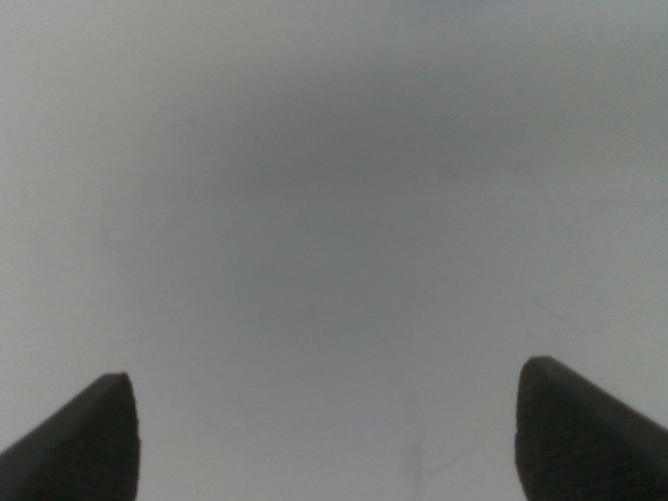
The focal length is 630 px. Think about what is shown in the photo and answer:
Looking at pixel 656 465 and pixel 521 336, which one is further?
pixel 521 336

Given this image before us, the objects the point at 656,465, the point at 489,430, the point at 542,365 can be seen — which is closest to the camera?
the point at 656,465

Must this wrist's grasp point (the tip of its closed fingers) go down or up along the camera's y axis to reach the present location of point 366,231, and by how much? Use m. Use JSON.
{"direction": "up", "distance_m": 0.041}

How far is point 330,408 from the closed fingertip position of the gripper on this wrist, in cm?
18.3

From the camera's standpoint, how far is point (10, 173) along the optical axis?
33.3cm

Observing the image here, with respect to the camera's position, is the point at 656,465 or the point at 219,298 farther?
the point at 219,298

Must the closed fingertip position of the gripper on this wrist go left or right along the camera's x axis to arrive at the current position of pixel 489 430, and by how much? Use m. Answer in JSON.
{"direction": "right", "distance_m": 0.071}

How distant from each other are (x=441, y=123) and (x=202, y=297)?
0.160 m

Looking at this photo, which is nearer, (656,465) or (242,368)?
(656,465)

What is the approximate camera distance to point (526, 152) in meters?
0.341

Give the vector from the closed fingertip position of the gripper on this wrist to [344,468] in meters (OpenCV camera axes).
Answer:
(0.005, 0.068, 0.169)

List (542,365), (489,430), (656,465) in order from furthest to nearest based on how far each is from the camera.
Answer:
(489,430), (542,365), (656,465)

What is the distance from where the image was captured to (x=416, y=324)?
0.310 metres

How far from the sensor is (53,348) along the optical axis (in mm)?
305

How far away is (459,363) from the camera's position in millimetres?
304

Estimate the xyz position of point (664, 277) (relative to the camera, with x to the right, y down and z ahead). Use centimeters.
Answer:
(16.3, 1.3, 31.8)

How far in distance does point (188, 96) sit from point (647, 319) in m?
0.265

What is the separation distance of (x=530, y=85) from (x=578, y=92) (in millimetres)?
26

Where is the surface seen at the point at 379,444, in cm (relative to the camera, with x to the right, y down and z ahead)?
(2.1, 8.9, 29.2)

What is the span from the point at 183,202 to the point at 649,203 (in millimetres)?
240

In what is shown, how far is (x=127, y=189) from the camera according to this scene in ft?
1.084

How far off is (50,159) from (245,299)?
134 mm

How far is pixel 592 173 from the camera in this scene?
336 mm

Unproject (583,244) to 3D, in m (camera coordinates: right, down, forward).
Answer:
(0.125, -0.003, 0.322)

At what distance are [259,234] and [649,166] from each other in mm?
206

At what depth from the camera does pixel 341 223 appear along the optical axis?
1.066ft

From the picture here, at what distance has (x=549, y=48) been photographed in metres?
0.367
